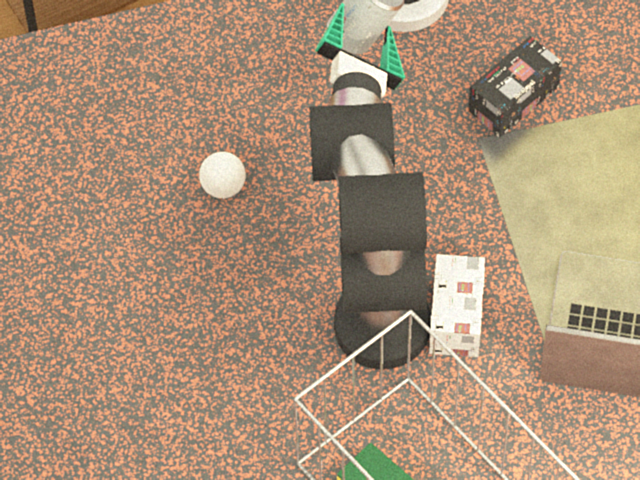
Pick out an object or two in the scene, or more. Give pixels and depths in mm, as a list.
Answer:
- ball [222,175]: 3926 mm

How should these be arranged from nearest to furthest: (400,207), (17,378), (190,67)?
(400,207) → (17,378) → (190,67)

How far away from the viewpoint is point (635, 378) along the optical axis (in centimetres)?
373.4

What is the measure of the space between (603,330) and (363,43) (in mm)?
556

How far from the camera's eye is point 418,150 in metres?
4.018

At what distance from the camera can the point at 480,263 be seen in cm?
383.6

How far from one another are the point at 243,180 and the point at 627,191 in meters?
0.572

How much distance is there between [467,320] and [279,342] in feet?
0.913

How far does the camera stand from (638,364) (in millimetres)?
3683

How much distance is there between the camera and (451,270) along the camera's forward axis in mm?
3830

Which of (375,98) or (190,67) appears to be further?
(190,67)

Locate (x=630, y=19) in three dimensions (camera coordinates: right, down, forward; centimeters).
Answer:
(48.1, -34.1, 413.5)

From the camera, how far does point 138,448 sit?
377.3 centimetres

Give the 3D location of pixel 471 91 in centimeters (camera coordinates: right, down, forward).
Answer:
(22.7, -22.2, 399.7)

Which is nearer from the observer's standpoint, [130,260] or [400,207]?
[400,207]

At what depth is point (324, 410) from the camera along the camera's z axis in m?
3.682

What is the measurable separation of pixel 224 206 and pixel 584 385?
0.605m

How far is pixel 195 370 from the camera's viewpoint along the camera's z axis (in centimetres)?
383.4
